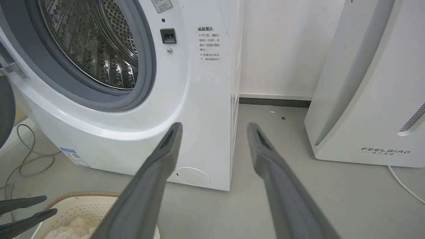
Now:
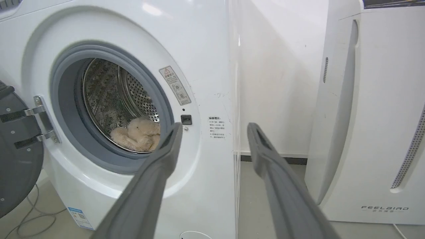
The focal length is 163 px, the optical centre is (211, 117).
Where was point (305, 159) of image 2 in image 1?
[308, 102]
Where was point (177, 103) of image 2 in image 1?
[153, 10]
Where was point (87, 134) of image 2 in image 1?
[57, 67]
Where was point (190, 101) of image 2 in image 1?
[170, 6]
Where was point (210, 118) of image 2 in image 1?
[199, 29]
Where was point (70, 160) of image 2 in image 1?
[46, 99]
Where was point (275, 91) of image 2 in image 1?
[285, 19]
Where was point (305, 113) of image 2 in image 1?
[318, 48]
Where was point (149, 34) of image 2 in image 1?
out of view
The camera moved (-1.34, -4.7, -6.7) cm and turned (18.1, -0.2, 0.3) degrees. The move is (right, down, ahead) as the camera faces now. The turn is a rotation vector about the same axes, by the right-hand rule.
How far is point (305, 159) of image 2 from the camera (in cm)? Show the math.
Match in image 1: (308, 102)
Lens distortion: small
Without the rotation = (308, 102) rotated by (-18.1, 0.2, -0.3) degrees = (311, 154)
Disparity in x = 311 - 305 = 6 px, too small to triangulate
Depth by eye: about 88.5 cm
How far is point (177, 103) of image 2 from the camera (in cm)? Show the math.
Match in image 1: (153, 10)
Lens distortion: small
Without the rotation = (153, 10) rotated by (-18.1, 0.2, -0.3) degrees = (161, 73)
Disparity in y = 73 - 103 = -30 px
Pixels from centre = 73 - 117 = -44 px
Depth = (focal length * move down - pixels from centre * move ahead) / disparity = (163 * (-4.7) - (-44) * (-6.7)) / (-30) = (-766.1 - 294.8) / (-30) = -1060.9 / (-30) = 35.4 cm
